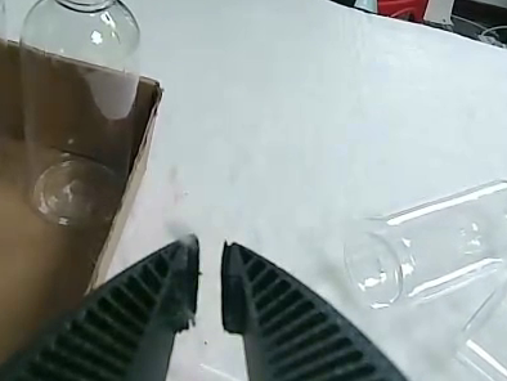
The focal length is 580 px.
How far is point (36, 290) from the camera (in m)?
0.223
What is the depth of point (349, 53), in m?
0.395
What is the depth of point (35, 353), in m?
0.094
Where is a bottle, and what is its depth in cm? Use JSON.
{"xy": [79, 32], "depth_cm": 19.7}
